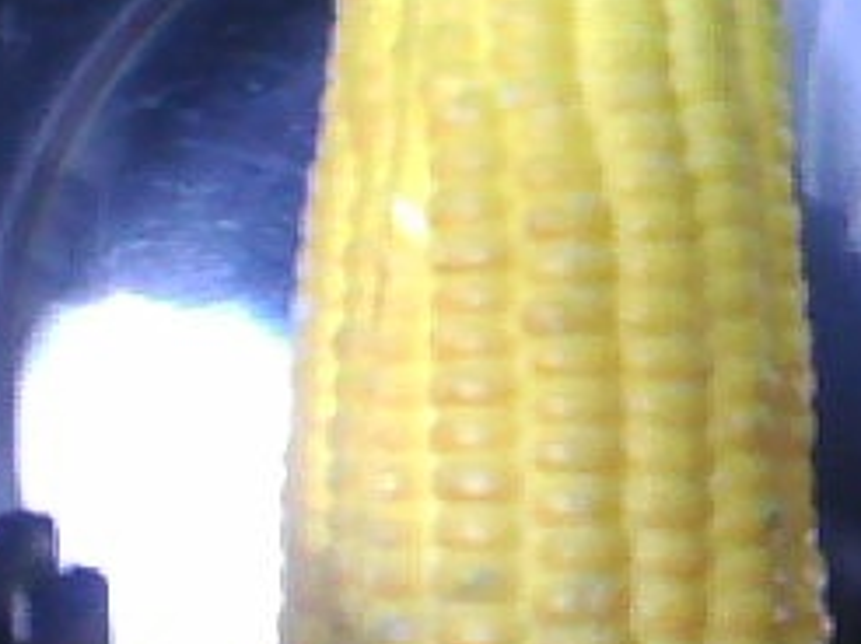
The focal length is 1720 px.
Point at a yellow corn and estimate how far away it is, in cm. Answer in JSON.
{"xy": [558, 407], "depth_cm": 14.3}
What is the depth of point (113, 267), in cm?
20.2
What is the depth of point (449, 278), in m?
0.148
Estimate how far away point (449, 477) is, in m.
0.142
